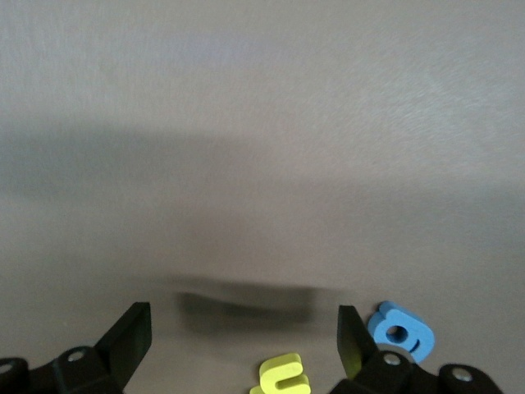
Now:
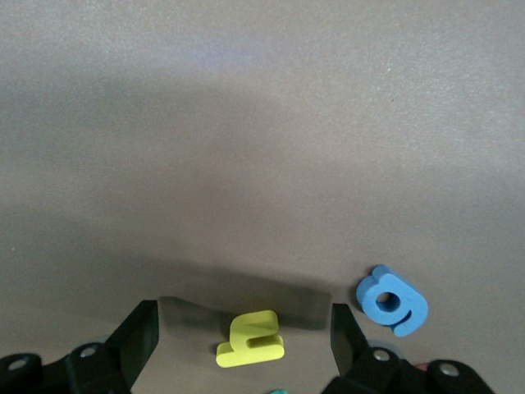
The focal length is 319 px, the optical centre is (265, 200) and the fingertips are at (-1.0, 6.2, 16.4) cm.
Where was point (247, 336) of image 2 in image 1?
[275, 379]
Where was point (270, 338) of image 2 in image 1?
[296, 379]
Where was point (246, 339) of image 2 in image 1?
[275, 382]
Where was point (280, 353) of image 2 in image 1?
[307, 391]
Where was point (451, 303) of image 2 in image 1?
[455, 328]
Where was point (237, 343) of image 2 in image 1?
[267, 386]
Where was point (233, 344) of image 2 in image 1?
[263, 387]
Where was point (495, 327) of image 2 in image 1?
[501, 346]
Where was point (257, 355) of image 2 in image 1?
out of view
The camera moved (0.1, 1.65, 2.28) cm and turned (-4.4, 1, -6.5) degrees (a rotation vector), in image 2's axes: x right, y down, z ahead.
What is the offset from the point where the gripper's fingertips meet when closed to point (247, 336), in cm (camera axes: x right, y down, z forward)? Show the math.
Match in image 1: (275, 379)
Lens distortion: small, but the shift is too small to rely on once the turn is undone
Estimated depth: about 15.0 cm
Right of the camera = (x - centre x) * depth / focal length = (247 - 265) * 15.0 / 319 = -0.8 cm
Down from the camera = (y - centre y) * depth / focal length = (336 - 200) * 15.0 / 319 = 6.4 cm
Offset = (right, down, depth) - fingertips = (-0.8, 6.4, 15.0) - (-1.0, 6.2, 16.4) = (0.2, 0.2, -1.4) cm
Would closing now pinch that exact spot? yes
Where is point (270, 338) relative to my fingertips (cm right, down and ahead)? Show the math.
Match in image 1: (296, 379)
Lens distortion: small, but the shift is too small to rely on once the turn is undone
Estimated depth: about 15.4 cm
Right of the camera = (x - centre x) * depth / focal length = (270 - 265) * 15.4 / 319 = 0.2 cm
Down from the camera = (y - centre y) * depth / focal length = (338 - 200) * 15.4 / 319 = 6.7 cm
Offset = (right, down, depth) - fingertips = (0.2, 6.7, 15.4) - (-1.0, 6.2, 16.4) = (1.2, 0.5, -1.0) cm
Would closing now pinch that exact spot? yes
